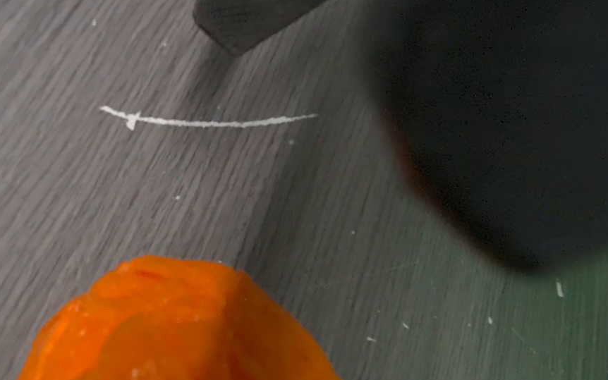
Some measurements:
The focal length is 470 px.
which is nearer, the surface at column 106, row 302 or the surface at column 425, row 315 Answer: the surface at column 106, row 302
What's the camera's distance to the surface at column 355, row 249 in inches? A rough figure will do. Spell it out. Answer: seven inches
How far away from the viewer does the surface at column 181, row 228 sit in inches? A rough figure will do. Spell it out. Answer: five inches
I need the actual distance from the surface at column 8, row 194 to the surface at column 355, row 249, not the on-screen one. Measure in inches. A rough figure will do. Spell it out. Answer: four inches
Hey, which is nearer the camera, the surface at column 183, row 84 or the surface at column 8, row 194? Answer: the surface at column 8, row 194
